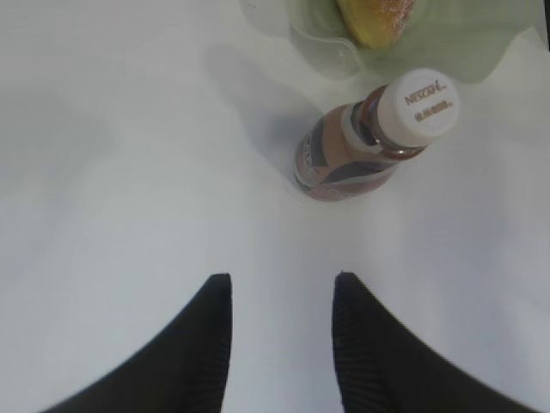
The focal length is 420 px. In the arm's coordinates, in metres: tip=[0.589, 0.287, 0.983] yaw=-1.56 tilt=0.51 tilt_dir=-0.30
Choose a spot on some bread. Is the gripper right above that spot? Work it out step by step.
Bread: at (376, 21)
Going straight down, the gripper lands at: (234, 263)
Gap right in the picture ≈ 0.099 m
Gap up in the picture ≈ 0.178 m
Picture right, in the arm's axes = (cos(yaw), sin(yaw)) = (cos(-1.56), sin(-1.56)) = (0.011, -1.000)
Picture up, in the arm's axes = (-sin(yaw), cos(yaw)) = (1.000, 0.011)
Move = gap right · picture right + gap up · picture up = 0.099 · (0.011, -1.000) + 0.178 · (1.000, 0.011) = (0.179, -0.097) m
New position = tip + move = (0.589, 0.287) + (0.179, -0.097) = (0.768, 0.190) m
Length of the move = √(0.179² + (-0.097)²) = 0.204 m
Lined up (within 0.02 m)? 0.204 ≥ 0.02, so no
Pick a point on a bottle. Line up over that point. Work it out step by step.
Bottle: at (357, 144)
Going straight down, the gripper lands at: (234, 263)
Gap right in the picture ≈ 0.056 m
Gap up in the picture ≈ 0.067 m
Picture right, in the arm's axes = (cos(yaw), sin(yaw)) = (cos(-1.56), sin(-1.56)) = (0.011, -1.000)
Picture up, in the arm's axes = (-sin(yaw), cos(yaw)) = (1.000, 0.011)
Move = gap right · picture right + gap up · picture up = 0.056 · (0.011, -1.000) + 0.067 · (1.000, 0.011) = (0.068, -0.055) m
New position = tip + move = (0.589, 0.287) + (0.068, -0.055) = (0.657, 0.232) m
Length of the move = √(0.068² + (-0.055)²) = 0.087 m
Already lined up (within 0.02 m)? 0.087 ≥ 0.02, so no
